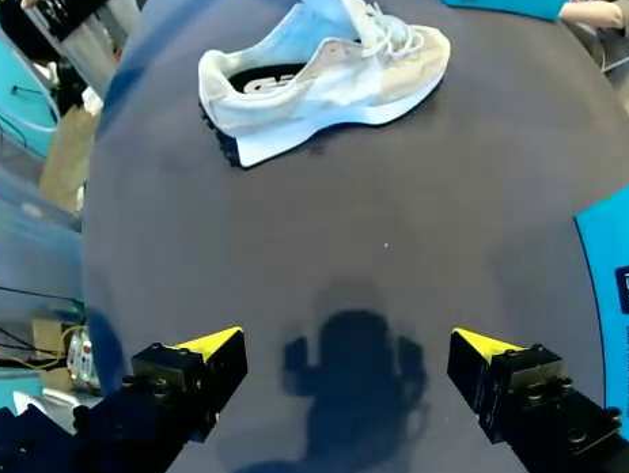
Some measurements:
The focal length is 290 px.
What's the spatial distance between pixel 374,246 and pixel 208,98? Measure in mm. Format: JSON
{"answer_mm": 204}
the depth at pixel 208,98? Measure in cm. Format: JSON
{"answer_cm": 21.7}
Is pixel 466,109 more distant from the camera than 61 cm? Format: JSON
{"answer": false}
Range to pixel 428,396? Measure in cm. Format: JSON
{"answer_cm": 22.6}
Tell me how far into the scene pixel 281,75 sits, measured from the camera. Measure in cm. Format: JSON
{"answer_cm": 25.9}
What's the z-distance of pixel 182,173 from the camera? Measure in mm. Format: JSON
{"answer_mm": 312}
